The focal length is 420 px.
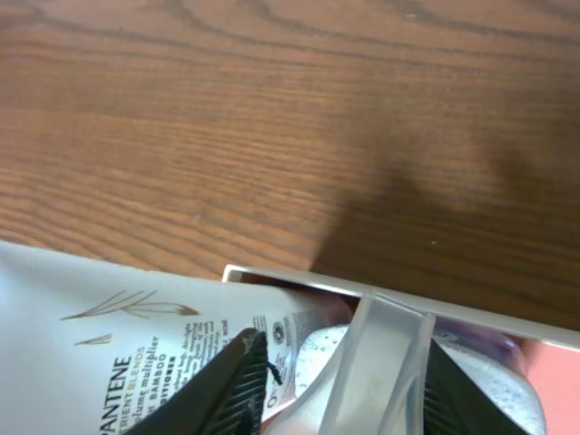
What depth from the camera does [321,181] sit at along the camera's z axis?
278mm

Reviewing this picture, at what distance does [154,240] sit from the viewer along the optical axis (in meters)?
0.335

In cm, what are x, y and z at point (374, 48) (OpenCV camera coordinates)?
(5.7, -11.5, 27.6)

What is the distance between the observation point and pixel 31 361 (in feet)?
0.293

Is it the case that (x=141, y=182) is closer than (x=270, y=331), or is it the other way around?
(x=270, y=331)

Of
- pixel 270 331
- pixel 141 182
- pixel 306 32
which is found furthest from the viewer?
pixel 141 182

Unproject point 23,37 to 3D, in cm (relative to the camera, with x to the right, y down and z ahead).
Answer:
(-27.5, -18.7, 45.8)

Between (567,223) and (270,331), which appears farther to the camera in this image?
(567,223)

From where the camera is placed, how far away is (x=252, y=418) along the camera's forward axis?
0.096 meters

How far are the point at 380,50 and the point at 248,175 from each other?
0.126 meters

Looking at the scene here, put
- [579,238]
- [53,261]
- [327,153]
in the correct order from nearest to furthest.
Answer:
[53,261] < [579,238] < [327,153]

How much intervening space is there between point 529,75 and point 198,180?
236 millimetres

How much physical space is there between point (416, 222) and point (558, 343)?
0.319ft

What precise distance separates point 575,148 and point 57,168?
1.354 ft

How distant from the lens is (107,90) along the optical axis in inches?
15.27

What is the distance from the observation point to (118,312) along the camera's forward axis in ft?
0.337

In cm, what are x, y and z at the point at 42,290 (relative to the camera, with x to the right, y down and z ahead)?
(-5.0, 1.5, 9.0)

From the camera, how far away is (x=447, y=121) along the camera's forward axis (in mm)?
246

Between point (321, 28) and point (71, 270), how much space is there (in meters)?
0.260

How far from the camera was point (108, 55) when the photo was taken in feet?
1.294

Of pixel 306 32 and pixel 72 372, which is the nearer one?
pixel 72 372

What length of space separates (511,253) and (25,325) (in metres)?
0.219

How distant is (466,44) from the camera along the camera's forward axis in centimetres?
24.8
